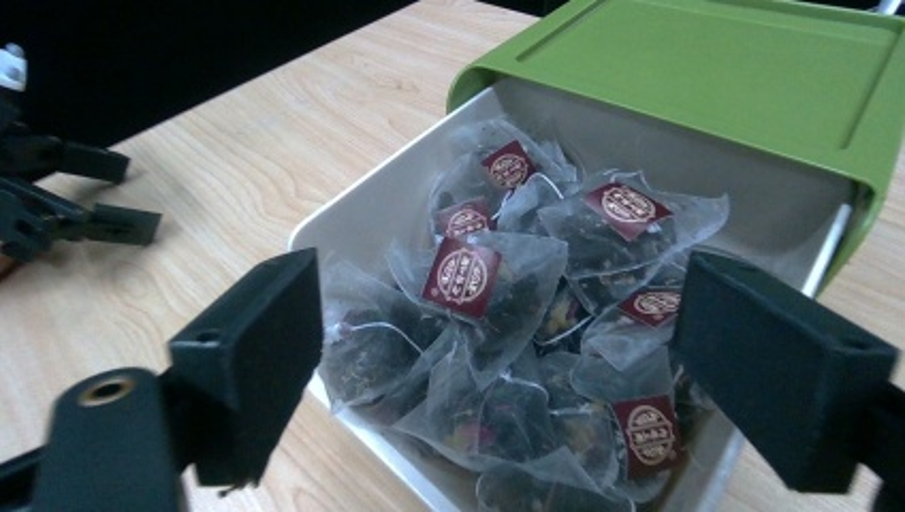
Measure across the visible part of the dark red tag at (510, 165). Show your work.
Real span ≈ 1.6 cm
Edge pixels: (492, 178), (526, 156)
Span in the image = √((526 - 492)² + (178 - 156)²) = 40 px
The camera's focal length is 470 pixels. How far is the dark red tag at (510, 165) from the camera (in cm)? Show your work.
Distance from the camera = focal length · real span / span in the image = 470 · 1.6 / 40 = 18.8 cm
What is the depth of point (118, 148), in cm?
41.0
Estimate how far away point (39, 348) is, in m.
0.268
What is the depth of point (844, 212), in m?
0.129
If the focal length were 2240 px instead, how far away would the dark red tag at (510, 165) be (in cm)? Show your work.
Distance from the camera = focal length · real span / span in the image = 2240 · 1.6 / 40 = 89.6 cm
